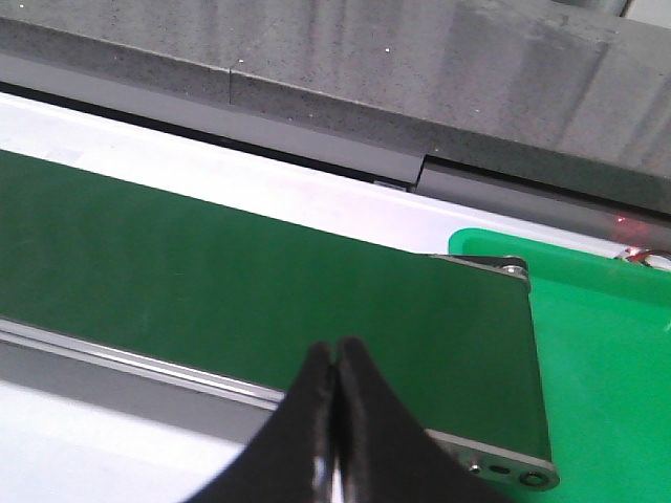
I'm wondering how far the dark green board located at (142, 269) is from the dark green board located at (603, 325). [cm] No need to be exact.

40

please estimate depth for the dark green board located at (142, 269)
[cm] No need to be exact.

35

